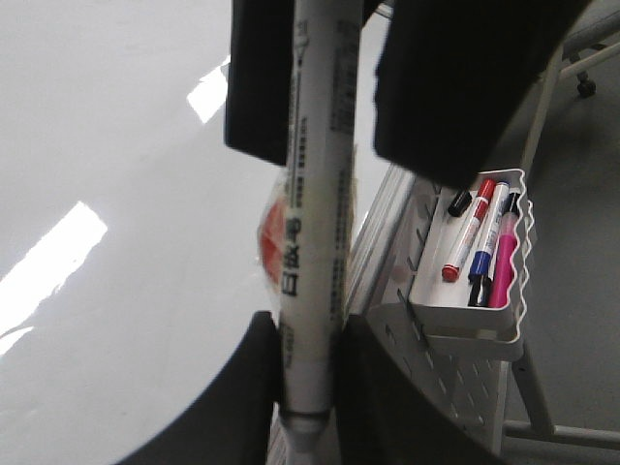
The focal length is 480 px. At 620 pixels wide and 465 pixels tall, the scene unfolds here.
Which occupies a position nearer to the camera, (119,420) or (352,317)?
(352,317)

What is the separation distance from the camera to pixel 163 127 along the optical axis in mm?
290

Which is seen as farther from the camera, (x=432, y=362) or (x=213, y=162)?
(x=432, y=362)

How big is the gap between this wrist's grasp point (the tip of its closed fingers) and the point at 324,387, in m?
0.02

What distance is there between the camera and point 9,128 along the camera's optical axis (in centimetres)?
25.5

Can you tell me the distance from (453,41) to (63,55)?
0.29m

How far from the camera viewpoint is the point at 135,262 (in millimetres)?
230

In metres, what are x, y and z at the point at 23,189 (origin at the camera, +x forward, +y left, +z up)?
(0.236, 0.141, 0.012)

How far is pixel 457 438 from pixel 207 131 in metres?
0.26

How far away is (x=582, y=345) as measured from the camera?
1.12 m

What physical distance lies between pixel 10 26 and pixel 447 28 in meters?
0.32

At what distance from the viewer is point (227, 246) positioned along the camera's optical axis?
0.25 metres

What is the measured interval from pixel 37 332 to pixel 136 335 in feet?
0.13

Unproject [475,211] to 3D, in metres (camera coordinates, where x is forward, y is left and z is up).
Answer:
(0.506, -0.174, 0.002)

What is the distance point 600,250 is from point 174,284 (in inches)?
53.86

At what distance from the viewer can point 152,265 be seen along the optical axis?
0.23 meters

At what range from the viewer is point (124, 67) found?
12.26 inches

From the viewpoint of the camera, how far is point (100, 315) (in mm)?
210

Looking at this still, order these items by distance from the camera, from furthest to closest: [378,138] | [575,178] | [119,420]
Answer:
[575,178] > [119,420] > [378,138]

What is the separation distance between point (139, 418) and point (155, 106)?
186mm

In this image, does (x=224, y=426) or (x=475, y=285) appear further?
(x=475, y=285)

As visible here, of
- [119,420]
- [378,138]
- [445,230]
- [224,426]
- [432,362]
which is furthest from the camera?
[445,230]

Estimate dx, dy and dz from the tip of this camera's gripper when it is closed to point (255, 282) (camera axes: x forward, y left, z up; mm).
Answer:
(126, 28, -2)

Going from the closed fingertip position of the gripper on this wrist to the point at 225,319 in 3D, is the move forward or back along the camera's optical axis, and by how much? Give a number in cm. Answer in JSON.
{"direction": "forward", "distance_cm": 11.0}

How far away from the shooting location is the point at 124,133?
0.28 meters

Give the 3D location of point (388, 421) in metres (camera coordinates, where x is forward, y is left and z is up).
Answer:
(0.072, -0.012, -0.031)

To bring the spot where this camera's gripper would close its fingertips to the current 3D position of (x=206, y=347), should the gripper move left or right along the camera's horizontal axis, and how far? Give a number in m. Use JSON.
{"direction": "left", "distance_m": 0.046}
